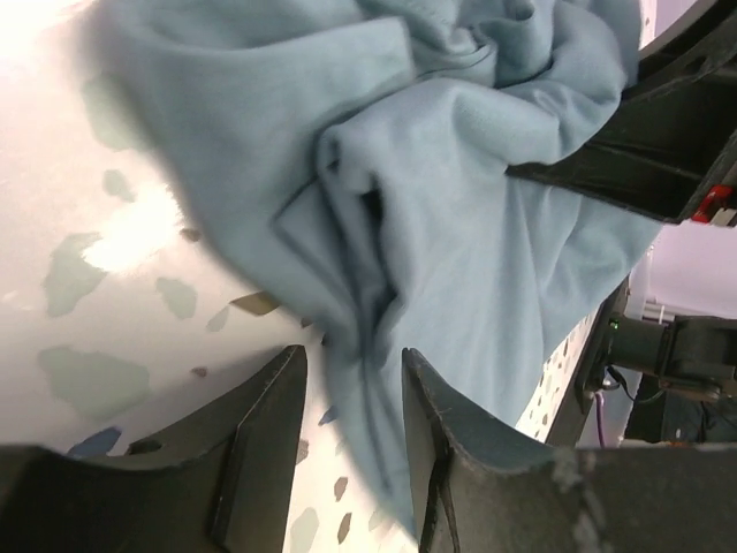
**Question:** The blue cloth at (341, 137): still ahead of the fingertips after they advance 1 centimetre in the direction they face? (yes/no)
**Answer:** yes

